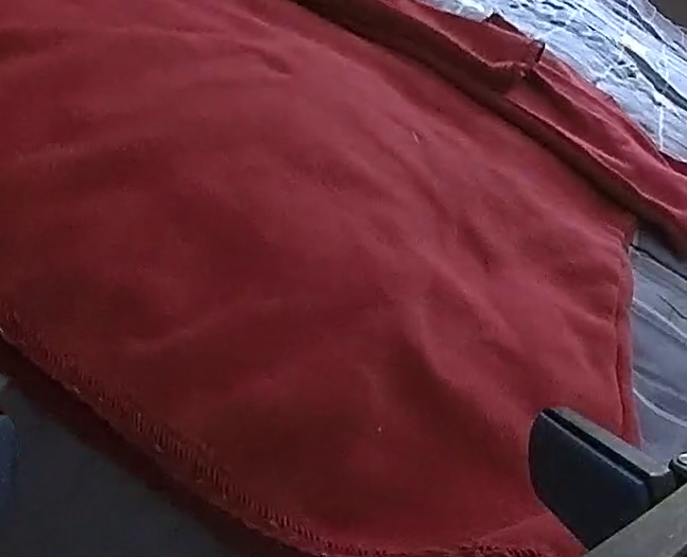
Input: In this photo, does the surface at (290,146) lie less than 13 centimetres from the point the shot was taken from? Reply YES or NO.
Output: NO
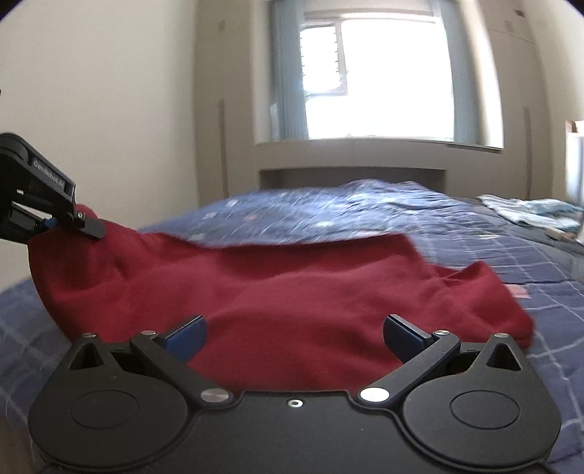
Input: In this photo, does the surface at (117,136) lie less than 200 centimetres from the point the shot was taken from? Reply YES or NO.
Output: YES
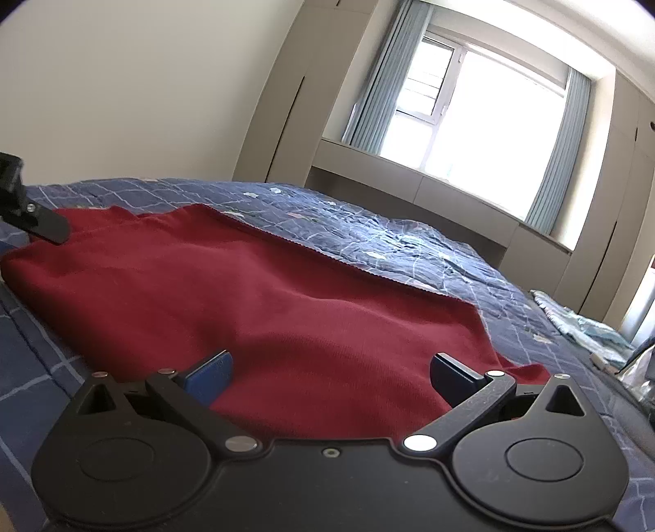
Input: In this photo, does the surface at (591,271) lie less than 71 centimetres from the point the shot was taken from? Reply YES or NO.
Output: NO
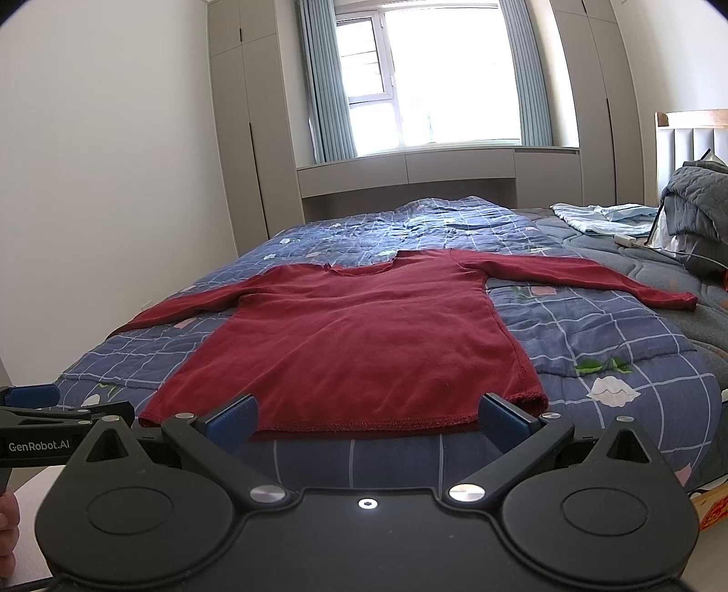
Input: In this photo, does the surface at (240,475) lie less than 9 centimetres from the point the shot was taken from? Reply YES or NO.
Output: YES
